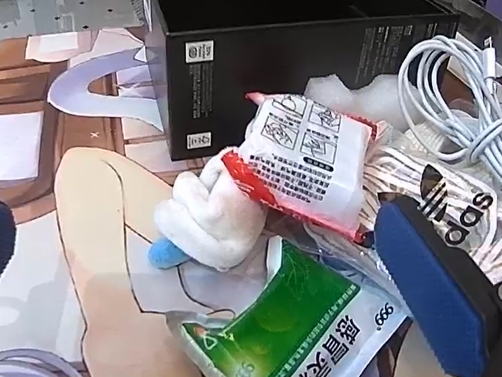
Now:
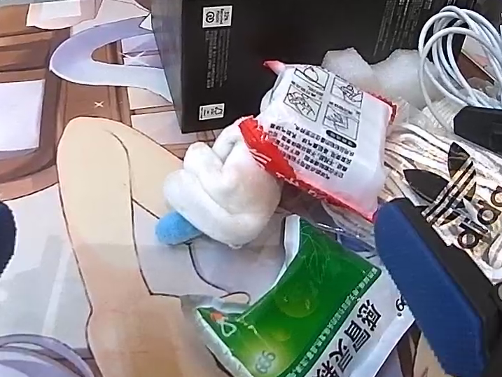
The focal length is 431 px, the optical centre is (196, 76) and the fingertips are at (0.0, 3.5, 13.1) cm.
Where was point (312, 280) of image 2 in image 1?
[291, 297]
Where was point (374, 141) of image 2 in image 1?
[352, 164]
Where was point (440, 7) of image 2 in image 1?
[421, 32]
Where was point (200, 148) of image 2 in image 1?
[188, 178]
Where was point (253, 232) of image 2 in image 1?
[238, 256]
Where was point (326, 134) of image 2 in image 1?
[303, 160]
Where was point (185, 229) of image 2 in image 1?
[175, 254]
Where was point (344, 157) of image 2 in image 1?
[322, 181]
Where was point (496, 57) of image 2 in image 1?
[476, 79]
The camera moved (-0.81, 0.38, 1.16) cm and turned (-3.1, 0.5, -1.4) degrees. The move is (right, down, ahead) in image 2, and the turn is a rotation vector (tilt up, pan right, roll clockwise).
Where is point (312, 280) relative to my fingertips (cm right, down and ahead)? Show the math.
Same point in image 1: (291, 297)
Lens distortion: noticeable, but triangulation still works here
With the camera's turn undone = (291, 297) rotated by (3.1, -0.5, 1.4) degrees = (280, 270)
Shift in x = 280 - 312 = -32 px
Pixels from centre = 280 - 196 = 84 px
Depth = (focal length × move right - pixels from centre × move ahead) / shift = (431 × (-0.81) - 84 × 1.16) / (-32) = (-349.11 - 97.44) / (-32) = -446.55 / (-32) = 14.0 cm
Right of the camera ≈ 4.2 cm
Down from the camera ≈ 7.5 cm
Offset = (right, down, depth) - fingertips = (4.2, 7.5, 14.0) - (0.0, 3.5, 13.1) = (4.2, 4.0, 0.9) cm
Between the fingers? no
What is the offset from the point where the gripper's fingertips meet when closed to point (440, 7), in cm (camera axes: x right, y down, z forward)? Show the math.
Same point in image 1: (421, 32)
Lens distortion: too large to triangulate
Depth ≈ 21.0 cm
Right of the camera ≈ 13.6 cm
Down from the camera ≈ -3.8 cm
Offset = (right, down, depth) - fingertips = (13.6, -3.8, 21.0) - (0.0, 3.5, 13.1) = (13.6, -7.3, 7.9) cm
Between the fingers? no
